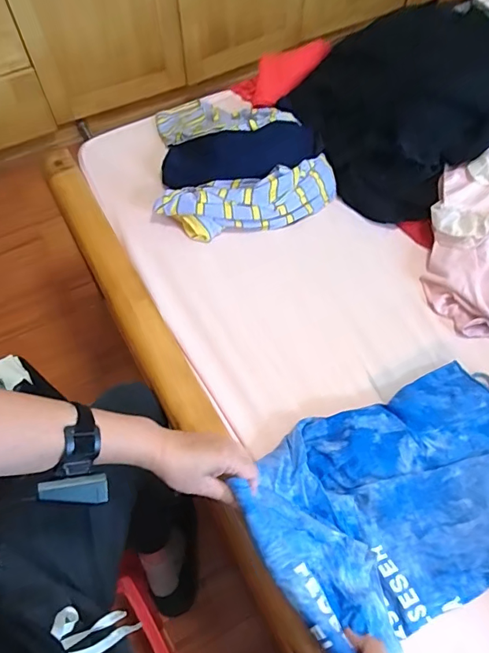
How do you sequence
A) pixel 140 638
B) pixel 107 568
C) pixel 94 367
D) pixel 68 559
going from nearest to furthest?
pixel 68 559, pixel 107 568, pixel 140 638, pixel 94 367

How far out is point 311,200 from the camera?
3.057ft

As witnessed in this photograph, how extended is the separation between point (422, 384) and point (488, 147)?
0.471 metres

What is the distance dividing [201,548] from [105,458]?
707 mm

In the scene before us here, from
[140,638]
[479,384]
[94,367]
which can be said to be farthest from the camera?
[94,367]

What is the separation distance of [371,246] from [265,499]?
0.547 metres

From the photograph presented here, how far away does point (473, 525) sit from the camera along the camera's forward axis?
0.586 meters

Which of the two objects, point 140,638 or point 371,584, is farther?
point 140,638

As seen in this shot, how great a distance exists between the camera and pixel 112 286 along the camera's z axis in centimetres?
79.1

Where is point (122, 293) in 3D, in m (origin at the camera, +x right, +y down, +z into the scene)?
(-0.209, -0.052, 0.781)

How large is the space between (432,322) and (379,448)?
0.913 ft

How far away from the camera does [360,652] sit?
0.437 meters

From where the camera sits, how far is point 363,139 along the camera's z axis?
36.98 inches

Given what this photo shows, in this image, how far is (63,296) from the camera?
1.342 m

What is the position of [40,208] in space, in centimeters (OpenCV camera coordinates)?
(-68.1, -38.2, 156.4)

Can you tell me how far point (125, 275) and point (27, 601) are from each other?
51.2 cm

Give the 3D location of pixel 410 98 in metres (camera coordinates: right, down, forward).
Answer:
(0.321, -0.433, 0.951)

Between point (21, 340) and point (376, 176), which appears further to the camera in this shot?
point (21, 340)

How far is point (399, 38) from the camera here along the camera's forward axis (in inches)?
41.65

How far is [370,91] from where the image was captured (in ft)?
3.288

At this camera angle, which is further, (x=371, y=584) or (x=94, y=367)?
(x=94, y=367)

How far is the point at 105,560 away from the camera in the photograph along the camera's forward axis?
0.609m

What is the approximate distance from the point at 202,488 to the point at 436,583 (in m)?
0.332
